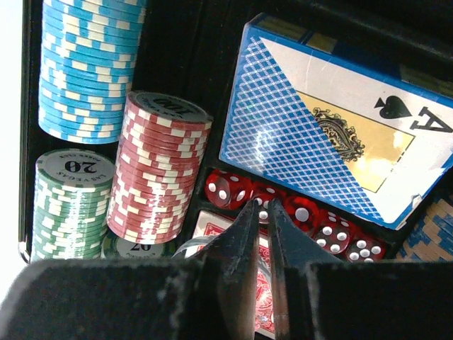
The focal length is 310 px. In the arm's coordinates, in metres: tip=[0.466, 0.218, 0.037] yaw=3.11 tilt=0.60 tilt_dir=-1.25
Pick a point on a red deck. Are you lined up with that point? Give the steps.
Red deck: pixel (206, 222)
Going straight down, the gripper lands at: (263, 204)
Error right in the picture: about -0.032 m
Error up in the picture: about -0.014 m
Picture right, in the arm's axes = (cos(yaw), sin(yaw)) = (cos(3.11), sin(3.11)) = (-1.000, 0.032)
Picture up, in the arm's axes = (-sin(yaw), cos(yaw)) = (-0.032, -1.000)
Move = error right * picture right + error up * picture up = -0.032 * (-1.000, 0.032) + (-0.014) * (-0.032, -1.000) = (0.032, 0.013) m
Target = tip + move = (0.466, 0.218) + (0.032, 0.013) = (0.498, 0.231) m
Distance to move = sqrt(0.032^2 + 0.013^2) = 0.035 m
Lined up (within 0.02 m)? 0.035 >= 0.02, so no
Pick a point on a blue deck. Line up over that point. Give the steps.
Blue deck: pixel (343, 120)
Going straight down, the gripper lands at: (263, 204)
Error right in the picture: about 0.036 m
Error up in the picture: about 0.044 m
Picture right, in the arm's axes = (cos(yaw), sin(yaw)) = (cos(3.11), sin(3.11)) = (-1.000, 0.032)
Picture up, in the arm's axes = (-sin(yaw), cos(yaw)) = (-0.032, -1.000)
Move = error right * picture right + error up * picture up = 0.036 * (-1.000, 0.032) + 0.044 * (-0.032, -1.000) = (-0.037, -0.043) m
Target = tip + move = (0.466, 0.218) + (-0.037, -0.043) = (0.429, 0.175) m
Distance to move = sqrt((-0.037)^2 + (-0.043)^2) = 0.057 m
Lined up before the move (within 0.02 m)? 0.057 >= 0.02, so no
